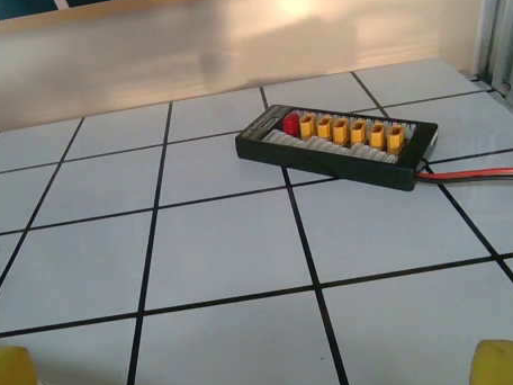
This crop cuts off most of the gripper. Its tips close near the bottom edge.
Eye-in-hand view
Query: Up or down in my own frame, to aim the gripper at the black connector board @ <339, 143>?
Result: In the tool frame, pointing straight at the black connector board @ <339, 143> requires the gripper to move down.
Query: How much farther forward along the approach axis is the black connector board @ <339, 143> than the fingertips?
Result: Along where the gripper points, the separation between its tips and the black connector board @ <339, 143> is 25.3 cm.
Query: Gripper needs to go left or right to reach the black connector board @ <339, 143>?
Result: The side of the gripper that the black connector board @ <339, 143> is on is the right.
